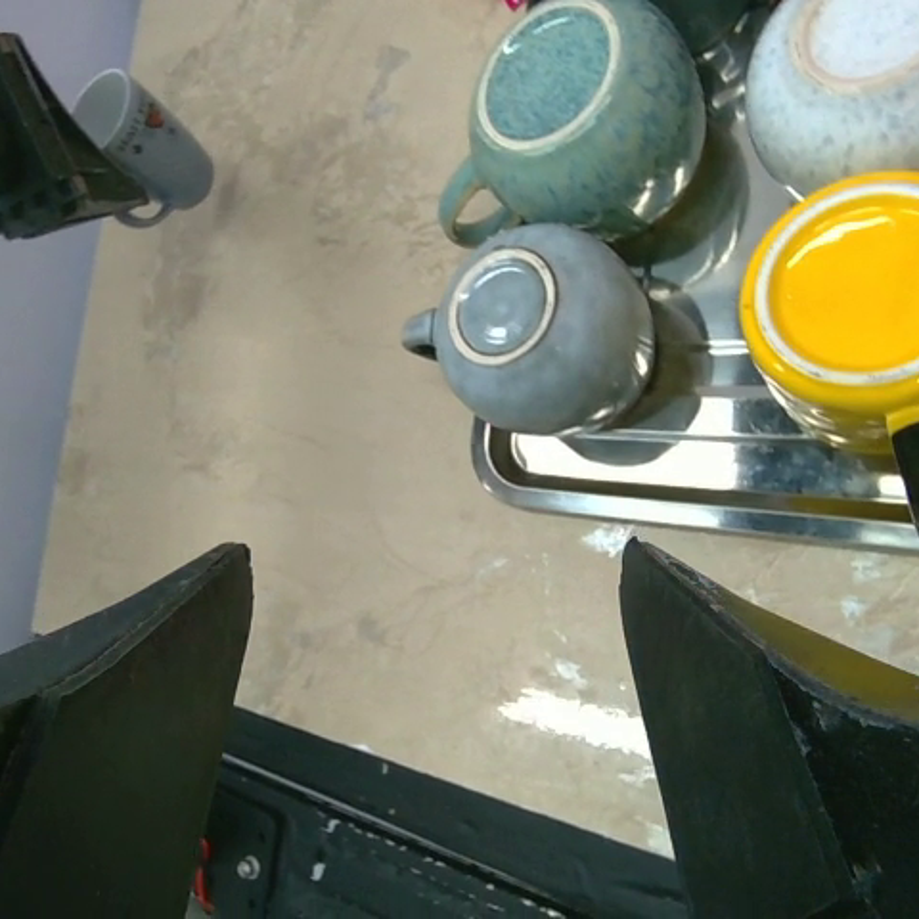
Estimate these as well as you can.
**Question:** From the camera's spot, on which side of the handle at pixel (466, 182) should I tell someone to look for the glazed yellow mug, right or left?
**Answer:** right

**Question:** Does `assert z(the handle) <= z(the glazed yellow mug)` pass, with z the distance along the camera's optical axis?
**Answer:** no

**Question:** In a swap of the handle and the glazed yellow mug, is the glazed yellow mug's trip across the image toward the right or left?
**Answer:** left

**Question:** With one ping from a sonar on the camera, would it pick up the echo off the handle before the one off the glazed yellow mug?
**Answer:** no

